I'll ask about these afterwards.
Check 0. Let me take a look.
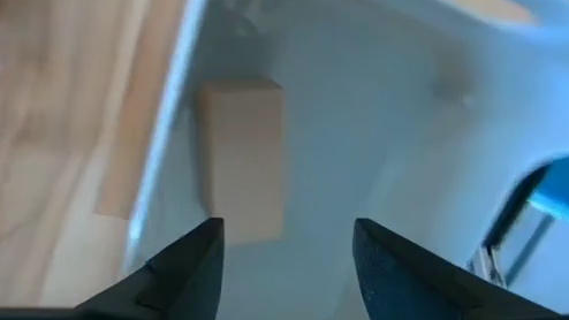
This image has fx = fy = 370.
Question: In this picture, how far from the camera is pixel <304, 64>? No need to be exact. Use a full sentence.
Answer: Looking through the camera, pixel <304, 64> is about 17 cm away.

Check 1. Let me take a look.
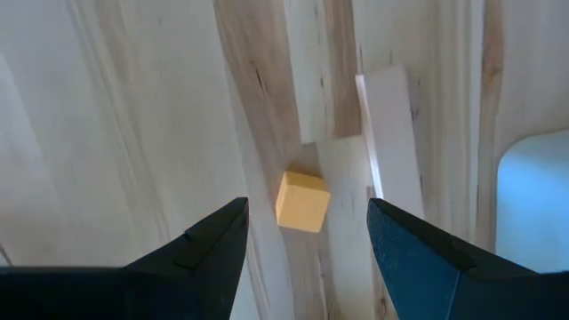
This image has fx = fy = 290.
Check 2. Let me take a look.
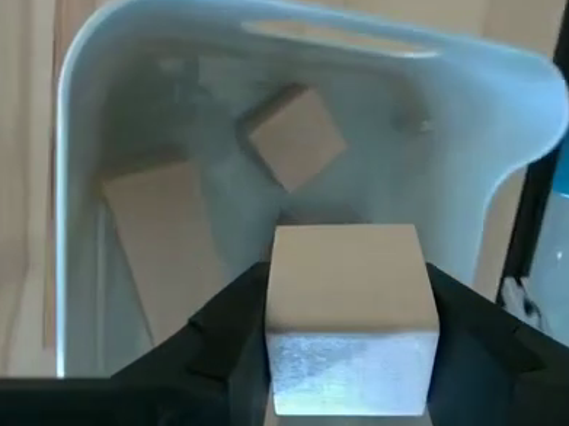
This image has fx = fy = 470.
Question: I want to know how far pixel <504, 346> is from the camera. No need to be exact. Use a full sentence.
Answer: From the lens, pixel <504, 346> is about 7 cm away.

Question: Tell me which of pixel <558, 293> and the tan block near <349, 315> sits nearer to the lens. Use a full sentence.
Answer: For pixel <558, 293> versus the tan block near <349, 315>, closer to the camera is the tan block near <349, 315>.

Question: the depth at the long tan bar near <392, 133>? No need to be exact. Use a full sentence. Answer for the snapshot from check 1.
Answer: From where the picture was taken, the long tan bar near <392, 133> is about 20 cm away.

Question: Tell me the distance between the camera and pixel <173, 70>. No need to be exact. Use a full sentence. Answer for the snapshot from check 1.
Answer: From the lens, pixel <173, 70> is about 19 cm away.

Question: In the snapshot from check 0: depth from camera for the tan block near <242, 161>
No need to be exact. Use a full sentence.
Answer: The distance between the lens and the tan block near <242, 161> is 14 cm.

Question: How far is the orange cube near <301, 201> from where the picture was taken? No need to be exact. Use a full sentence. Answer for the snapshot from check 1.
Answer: The camera's distance to the orange cube near <301, 201> comes out to 19 cm.

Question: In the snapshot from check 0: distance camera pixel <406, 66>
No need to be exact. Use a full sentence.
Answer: The camera's distance to pixel <406, 66> comes out to 19 cm.

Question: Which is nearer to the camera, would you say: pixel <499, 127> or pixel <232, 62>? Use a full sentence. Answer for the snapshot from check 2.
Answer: Out of pixel <499, 127> and pixel <232, 62>, closest to the camera is pixel <499, 127>.

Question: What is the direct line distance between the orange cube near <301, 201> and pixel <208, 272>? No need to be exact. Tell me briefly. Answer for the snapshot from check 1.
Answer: Straight-line distance, the orange cube near <301, 201> to pixel <208, 272>: 13 cm.

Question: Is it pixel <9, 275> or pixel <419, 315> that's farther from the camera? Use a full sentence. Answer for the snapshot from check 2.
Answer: Comparing how far pixel <9, 275> and pixel <419, 315> are from the camera, the farther is pixel <9, 275>.

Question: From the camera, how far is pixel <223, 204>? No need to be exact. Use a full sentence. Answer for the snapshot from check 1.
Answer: Pixel <223, 204> has a depth from the camera of 22 cm.

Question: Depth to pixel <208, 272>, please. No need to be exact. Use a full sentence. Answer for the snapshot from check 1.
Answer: In camera coordinates, pixel <208, 272> has a depth of 6 cm.

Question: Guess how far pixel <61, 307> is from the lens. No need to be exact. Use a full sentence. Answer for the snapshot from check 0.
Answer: Pixel <61, 307> has a depth from the camera of 17 cm.

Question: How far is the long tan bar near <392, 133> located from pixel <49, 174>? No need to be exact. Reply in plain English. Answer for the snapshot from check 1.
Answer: Straight-line distance, the long tan bar near <392, 133> to pixel <49, 174>: 24 cm.

